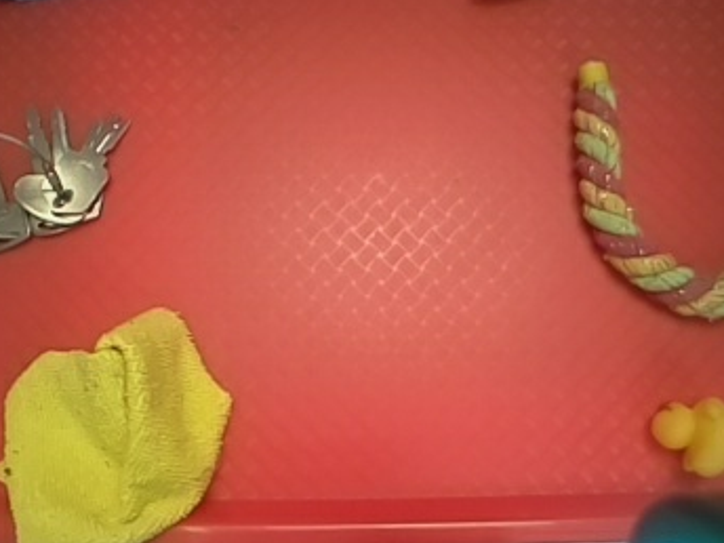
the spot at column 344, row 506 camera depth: 272 mm
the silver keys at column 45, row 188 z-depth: 294 mm
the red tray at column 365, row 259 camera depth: 295 mm
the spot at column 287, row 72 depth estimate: 312 mm
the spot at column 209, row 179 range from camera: 302 mm
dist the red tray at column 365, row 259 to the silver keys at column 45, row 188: 137 mm
